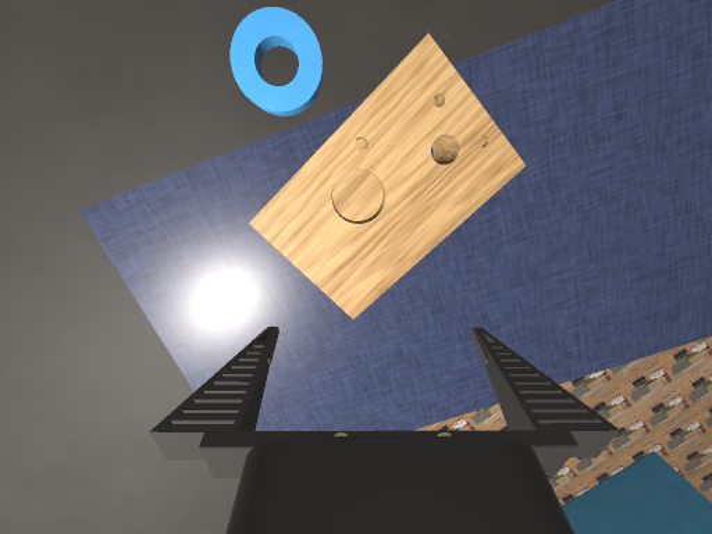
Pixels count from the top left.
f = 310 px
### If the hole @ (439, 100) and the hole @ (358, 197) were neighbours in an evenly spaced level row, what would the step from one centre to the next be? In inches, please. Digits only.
3.1

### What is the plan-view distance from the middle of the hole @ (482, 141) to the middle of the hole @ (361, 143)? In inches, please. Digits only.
3.2

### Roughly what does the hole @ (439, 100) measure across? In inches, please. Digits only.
0.3

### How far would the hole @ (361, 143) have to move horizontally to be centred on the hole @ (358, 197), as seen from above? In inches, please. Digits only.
1.4

